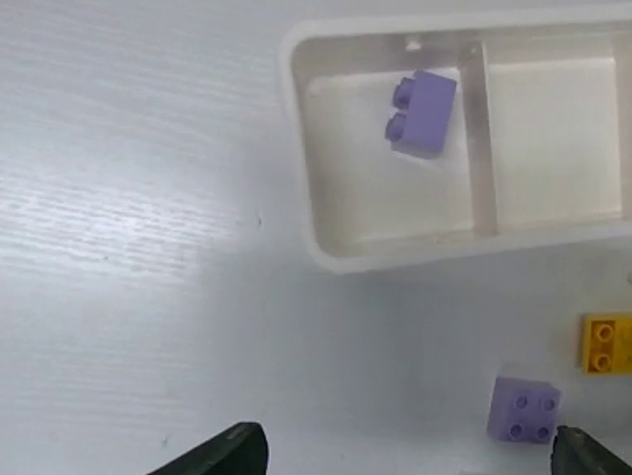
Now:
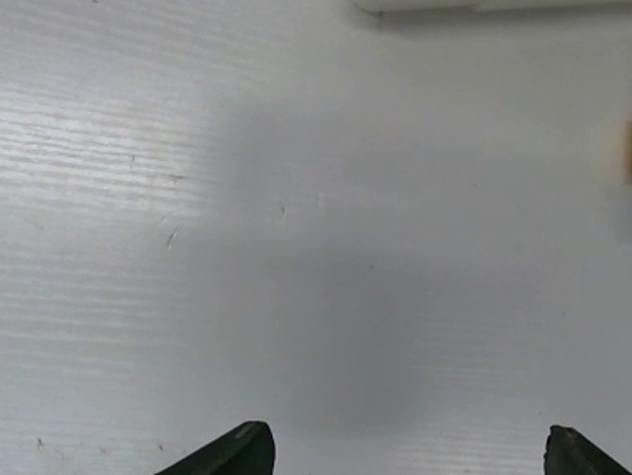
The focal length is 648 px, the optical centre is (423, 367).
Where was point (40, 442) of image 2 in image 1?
out of view
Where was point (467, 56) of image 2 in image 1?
[425, 276]
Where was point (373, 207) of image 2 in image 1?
[343, 405]
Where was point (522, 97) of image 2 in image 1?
[477, 306]
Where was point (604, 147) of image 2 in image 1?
[554, 342]
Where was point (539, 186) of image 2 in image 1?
[494, 379]
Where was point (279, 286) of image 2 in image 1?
hidden
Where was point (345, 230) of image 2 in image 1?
[319, 426]
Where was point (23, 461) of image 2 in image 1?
out of view
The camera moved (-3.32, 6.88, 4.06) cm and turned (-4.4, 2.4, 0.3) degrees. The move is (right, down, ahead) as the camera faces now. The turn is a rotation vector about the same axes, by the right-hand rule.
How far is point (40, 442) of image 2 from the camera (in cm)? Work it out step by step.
Same point in image 1: out of view, so can't triangulate
Estimated depth: about 29.0 cm
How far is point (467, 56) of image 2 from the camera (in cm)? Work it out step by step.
Same point in image 1: (425, 276)
Lens distortion: small
With the camera's turn undone = (425, 276) rotated by (4.4, -2.4, -0.3) degrees = (397, 225)
Shift in y = 225 - 56 = 169 px
Pixels from centre = 225 - 367 = -142 px
Depth = (focal length * move down - pixels from centre * move ahead) / shift = (648 * 6.88 - (-142) * 4.06) / 169 = (4458.24 - (-576.52)) / 169 = 5034.76 / 169 = 29.8 cm
